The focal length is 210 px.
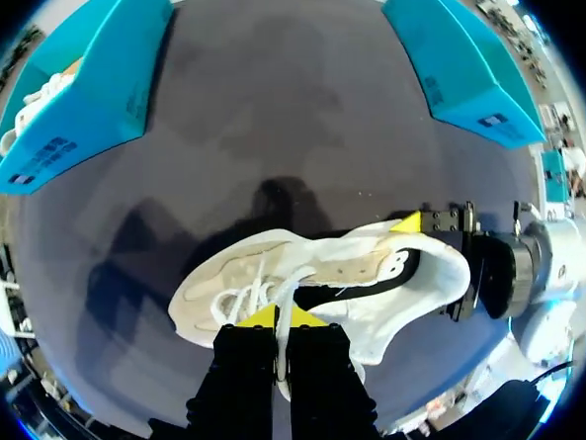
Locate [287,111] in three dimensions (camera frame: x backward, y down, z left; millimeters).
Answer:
(-219, -126, 6)

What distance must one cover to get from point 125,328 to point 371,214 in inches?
14.64

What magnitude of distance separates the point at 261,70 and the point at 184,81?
10.1 cm

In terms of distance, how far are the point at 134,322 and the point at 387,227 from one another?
1.150 ft

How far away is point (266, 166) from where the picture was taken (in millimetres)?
218

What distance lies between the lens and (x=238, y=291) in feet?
0.490

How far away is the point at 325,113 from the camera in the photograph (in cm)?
22.5

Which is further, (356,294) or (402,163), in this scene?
(402,163)

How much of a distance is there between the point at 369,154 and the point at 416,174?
0.257ft

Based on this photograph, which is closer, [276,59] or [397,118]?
[276,59]

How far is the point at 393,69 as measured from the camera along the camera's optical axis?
239mm

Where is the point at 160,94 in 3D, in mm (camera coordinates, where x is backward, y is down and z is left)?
(-195, -166, 169)

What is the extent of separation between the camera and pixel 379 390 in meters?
0.256

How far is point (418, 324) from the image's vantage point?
25.7cm

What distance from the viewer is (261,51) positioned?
21.2 cm

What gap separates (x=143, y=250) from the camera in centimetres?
20.1

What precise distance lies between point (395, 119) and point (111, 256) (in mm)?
424

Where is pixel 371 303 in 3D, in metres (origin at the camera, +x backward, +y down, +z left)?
(-0.196, 0.086, -0.082)

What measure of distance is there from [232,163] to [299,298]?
0.519ft

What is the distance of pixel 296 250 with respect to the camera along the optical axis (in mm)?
171
